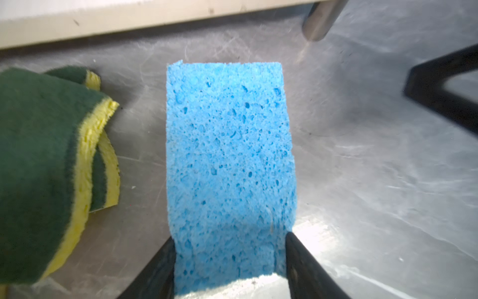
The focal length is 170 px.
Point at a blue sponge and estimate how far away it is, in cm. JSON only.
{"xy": [233, 198], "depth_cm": 9.1}
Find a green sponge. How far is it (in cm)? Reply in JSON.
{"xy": [55, 114], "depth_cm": 10.2}
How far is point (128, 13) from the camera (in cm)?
10.3
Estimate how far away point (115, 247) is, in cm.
13.8
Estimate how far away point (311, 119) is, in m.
0.158
